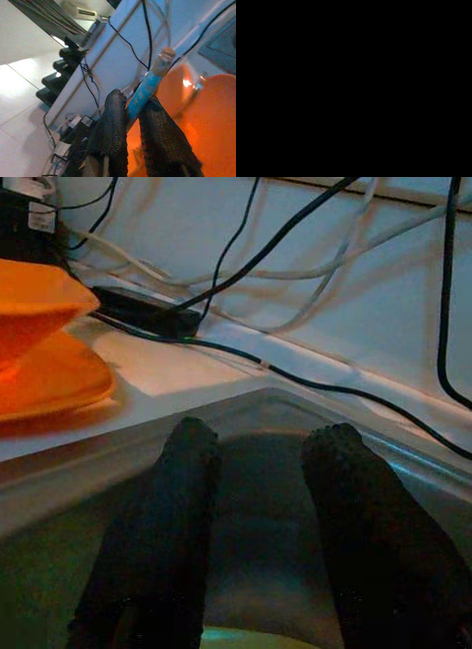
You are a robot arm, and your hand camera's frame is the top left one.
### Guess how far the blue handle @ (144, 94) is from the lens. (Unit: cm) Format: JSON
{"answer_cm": 7.8}

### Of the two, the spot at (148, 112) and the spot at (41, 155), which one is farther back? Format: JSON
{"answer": "spot at (41, 155)"}

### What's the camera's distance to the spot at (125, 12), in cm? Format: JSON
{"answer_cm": 41.2}

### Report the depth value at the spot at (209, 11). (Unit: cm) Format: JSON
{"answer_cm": 38.9}

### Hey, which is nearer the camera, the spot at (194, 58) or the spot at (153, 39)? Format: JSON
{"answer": "spot at (194, 58)"}

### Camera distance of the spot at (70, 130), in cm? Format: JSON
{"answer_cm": 55.5}

